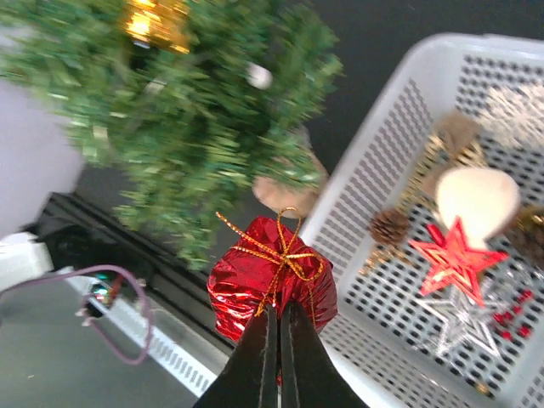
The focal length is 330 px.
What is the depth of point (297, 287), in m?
0.10
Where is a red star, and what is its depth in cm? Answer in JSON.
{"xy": [457, 263], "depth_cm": 34.6}
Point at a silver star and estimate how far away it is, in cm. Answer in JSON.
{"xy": [465, 320], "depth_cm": 33.8}
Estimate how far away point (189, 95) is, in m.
0.19
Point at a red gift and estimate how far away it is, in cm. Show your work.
Position in the image: (269, 268)
Edge pixels: (208, 279), (331, 265)
Size in the image = √((331 − 208)² + (279 − 265)²) = 124 px
Actual size ≈ 4.0 cm
Depth = focal length × actual size ÷ size in the image = 330 × 4.0 ÷ 124 = 10.6 cm
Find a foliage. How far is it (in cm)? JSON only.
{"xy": [191, 132], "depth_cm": 22.5}
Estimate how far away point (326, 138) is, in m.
0.49
